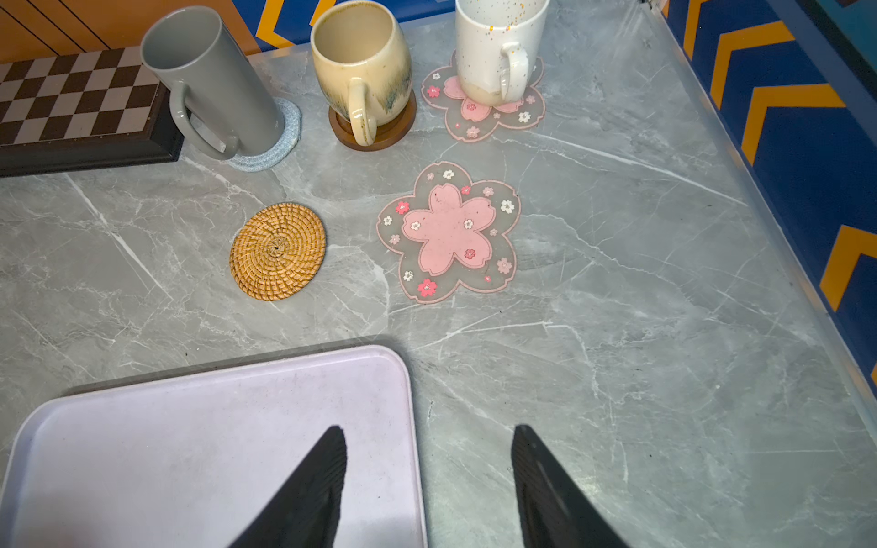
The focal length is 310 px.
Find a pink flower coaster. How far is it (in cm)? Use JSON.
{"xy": [446, 225], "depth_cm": 33.0}
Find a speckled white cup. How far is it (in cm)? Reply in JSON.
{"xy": [509, 55], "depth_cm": 27.8}
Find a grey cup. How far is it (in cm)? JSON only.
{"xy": [211, 84], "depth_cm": 29.4}
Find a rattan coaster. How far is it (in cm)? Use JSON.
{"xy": [278, 250], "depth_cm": 33.7}
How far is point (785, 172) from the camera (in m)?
0.33
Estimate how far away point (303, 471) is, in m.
0.07
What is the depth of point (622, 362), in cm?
27.3
